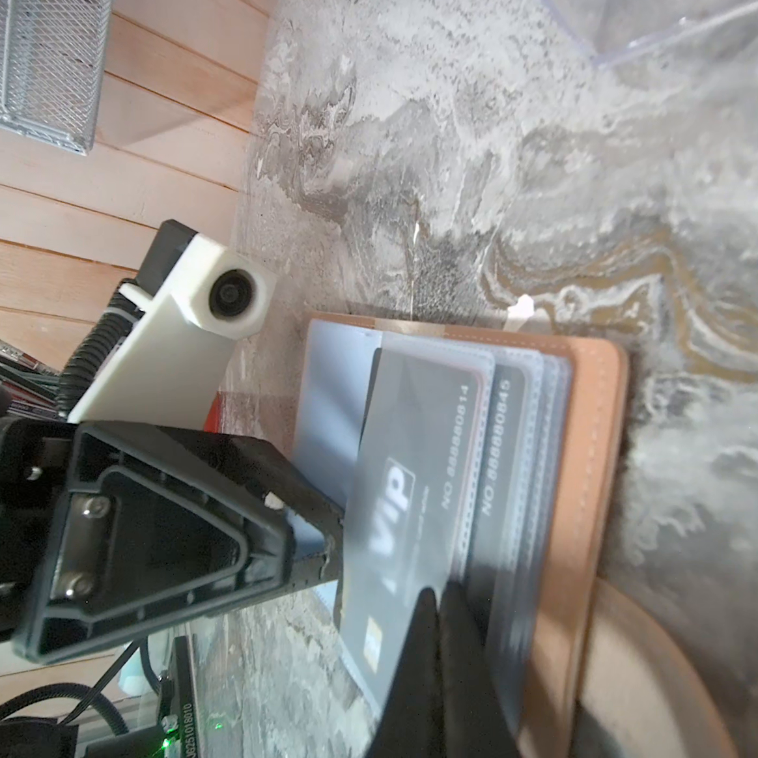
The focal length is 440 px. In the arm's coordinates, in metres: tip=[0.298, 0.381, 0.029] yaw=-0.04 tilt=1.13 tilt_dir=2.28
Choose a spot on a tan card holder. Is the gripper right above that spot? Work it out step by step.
Tan card holder: pixel (600, 365)
Where the gripper would land: (492, 598)
Gap right in the image ≈ 0.037 m
Gap up in the image ≈ 0.045 m
Image right, in the arm's axes = (cos(yaw), sin(yaw)) = (cos(-0.04), sin(-0.04)) = (0.999, -0.040)
Image up, in the arm's axes = (-sin(yaw), cos(yaw)) = (0.040, 0.999)
Move = gap right × image right + gap up × image up = 0.037 × (0.999, -0.040) + 0.045 × (0.040, 0.999) = (0.039, 0.043) m
New position = tip + move = (0.298, 0.381) + (0.039, 0.043) = (0.337, 0.424) m
Length of the move = √(0.039² + 0.043²) = 0.058 m
Lined up (within 0.02 m)? 0.058 ≥ 0.02, so no
